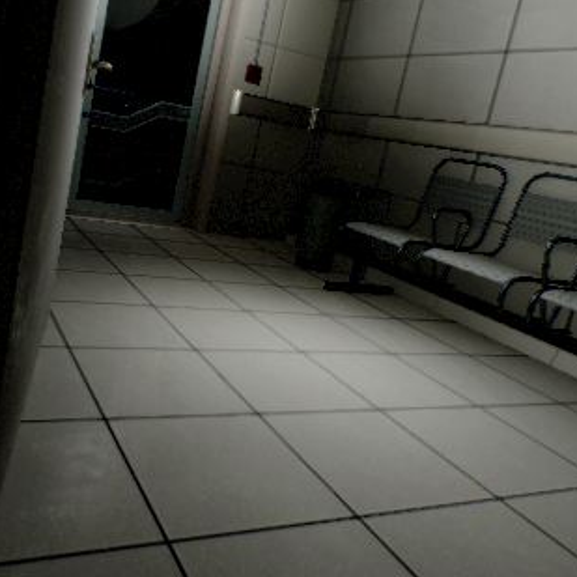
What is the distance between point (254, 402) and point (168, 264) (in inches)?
69.7

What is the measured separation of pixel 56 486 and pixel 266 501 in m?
0.50

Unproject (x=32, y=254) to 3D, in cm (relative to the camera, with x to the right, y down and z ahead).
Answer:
(-46, -6, 100)

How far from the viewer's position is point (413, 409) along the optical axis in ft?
7.57

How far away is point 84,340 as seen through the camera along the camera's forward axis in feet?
7.03

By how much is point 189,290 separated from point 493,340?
1.74 metres

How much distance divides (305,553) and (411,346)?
186 centimetres

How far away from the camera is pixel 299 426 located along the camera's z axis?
193 centimetres

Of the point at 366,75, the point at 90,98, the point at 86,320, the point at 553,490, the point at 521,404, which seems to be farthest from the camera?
the point at 366,75

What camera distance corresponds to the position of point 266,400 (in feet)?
6.74

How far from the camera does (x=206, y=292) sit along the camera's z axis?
318 cm

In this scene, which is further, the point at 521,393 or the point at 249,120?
the point at 249,120

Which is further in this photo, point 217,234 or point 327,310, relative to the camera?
point 217,234

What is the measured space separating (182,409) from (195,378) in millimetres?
254

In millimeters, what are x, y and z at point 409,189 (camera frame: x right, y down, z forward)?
(801, -696, 4235)

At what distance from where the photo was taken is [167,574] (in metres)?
1.18

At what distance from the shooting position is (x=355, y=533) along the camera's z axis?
4.86ft

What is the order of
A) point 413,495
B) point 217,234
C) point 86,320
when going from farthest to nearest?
point 217,234 > point 86,320 > point 413,495

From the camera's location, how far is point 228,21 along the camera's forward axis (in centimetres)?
461

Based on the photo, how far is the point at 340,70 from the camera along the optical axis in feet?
16.1

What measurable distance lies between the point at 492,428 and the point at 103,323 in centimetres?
150

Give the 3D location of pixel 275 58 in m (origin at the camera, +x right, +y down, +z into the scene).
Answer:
(-0.13, -1.91, 4.83)

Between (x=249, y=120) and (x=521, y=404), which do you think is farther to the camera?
(x=249, y=120)
